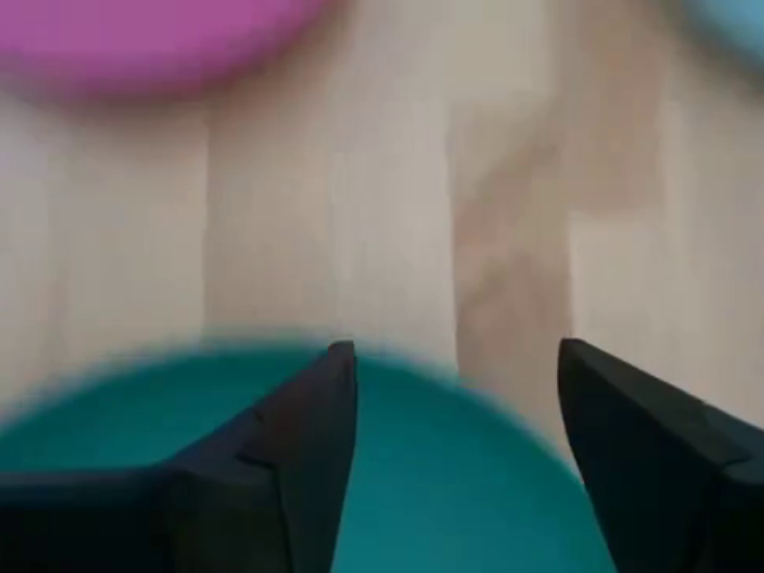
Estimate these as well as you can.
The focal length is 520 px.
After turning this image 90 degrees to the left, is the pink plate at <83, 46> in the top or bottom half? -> bottom
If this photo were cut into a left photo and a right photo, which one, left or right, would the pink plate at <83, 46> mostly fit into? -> left
